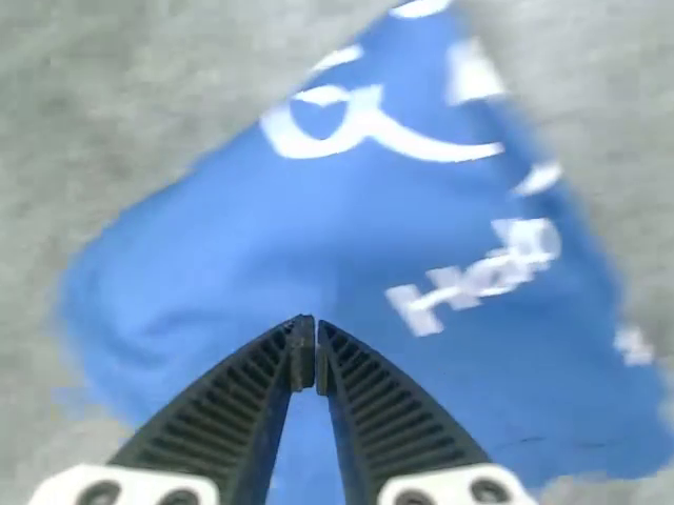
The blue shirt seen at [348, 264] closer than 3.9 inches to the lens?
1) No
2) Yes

1)

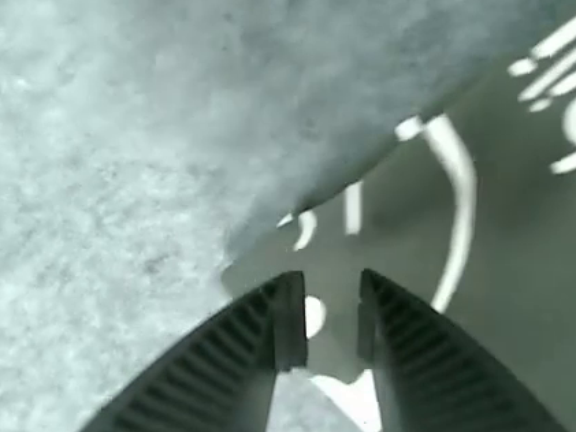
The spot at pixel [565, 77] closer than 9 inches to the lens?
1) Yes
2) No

1)

